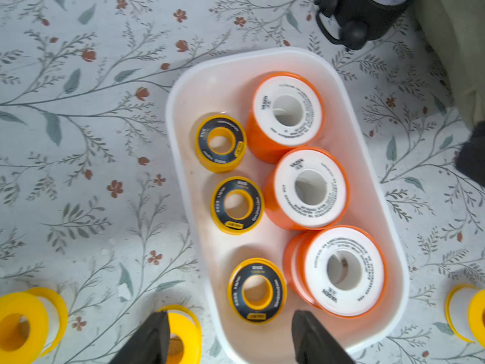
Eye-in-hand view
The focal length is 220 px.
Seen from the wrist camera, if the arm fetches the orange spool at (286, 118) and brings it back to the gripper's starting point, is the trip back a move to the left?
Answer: yes
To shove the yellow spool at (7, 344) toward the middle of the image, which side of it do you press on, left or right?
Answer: left
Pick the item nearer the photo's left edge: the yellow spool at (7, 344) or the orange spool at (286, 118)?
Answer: the yellow spool
